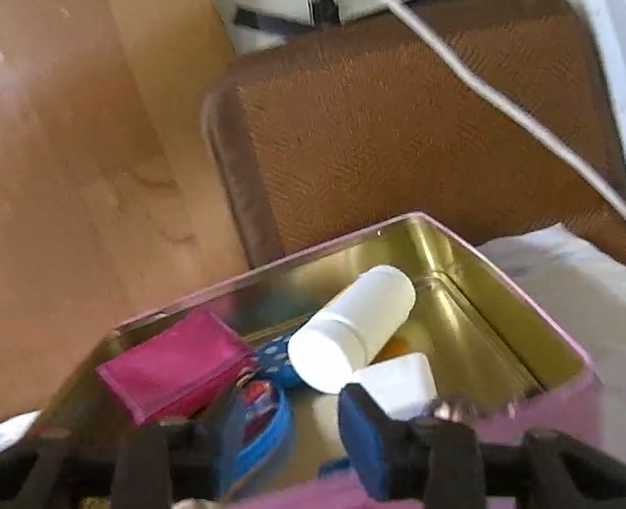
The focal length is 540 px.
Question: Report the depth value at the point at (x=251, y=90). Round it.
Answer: It's 43 cm away.

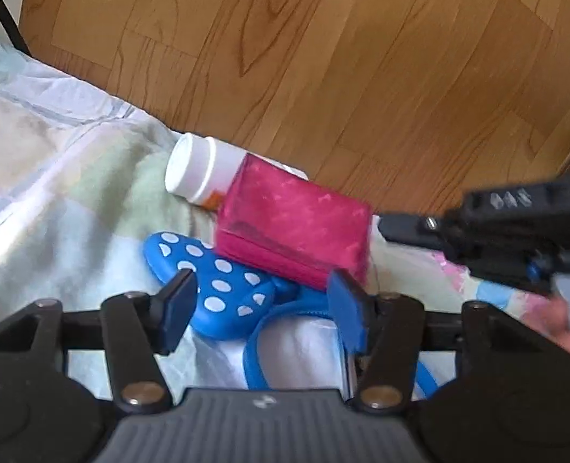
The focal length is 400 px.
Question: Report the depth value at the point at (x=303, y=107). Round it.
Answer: It's 41 cm away.

